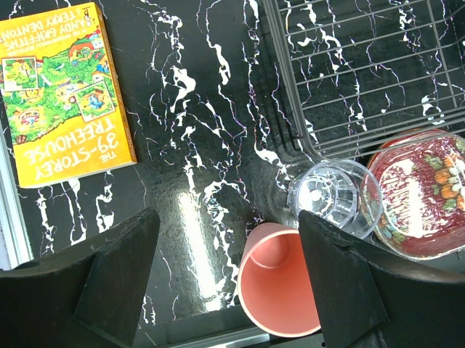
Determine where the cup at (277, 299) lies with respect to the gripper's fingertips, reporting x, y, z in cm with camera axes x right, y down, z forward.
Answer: (4.3, 9.8, 12.0)
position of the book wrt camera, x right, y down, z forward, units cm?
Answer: (-19.3, -5.2, 33.1)
